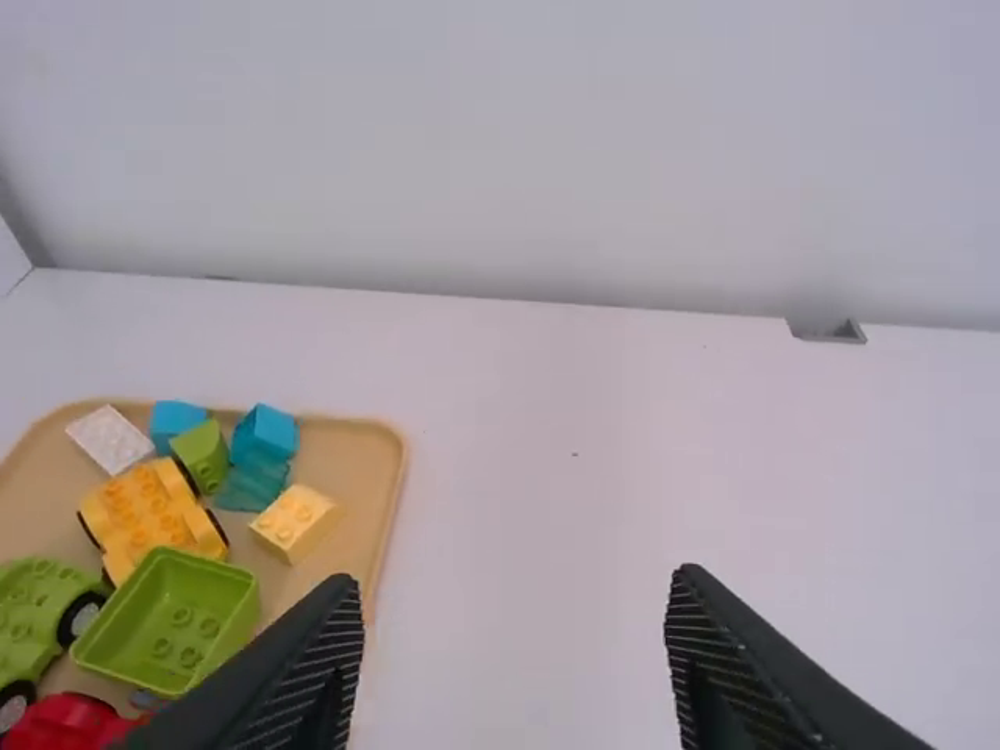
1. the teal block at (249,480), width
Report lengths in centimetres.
2.8 cm, roughly.
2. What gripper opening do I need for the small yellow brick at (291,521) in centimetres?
I'd estimate 4.3 cm.
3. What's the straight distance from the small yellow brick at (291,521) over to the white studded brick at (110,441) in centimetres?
roughly 15.6 cm
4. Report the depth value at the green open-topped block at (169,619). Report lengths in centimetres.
Depth: 31.4 cm.
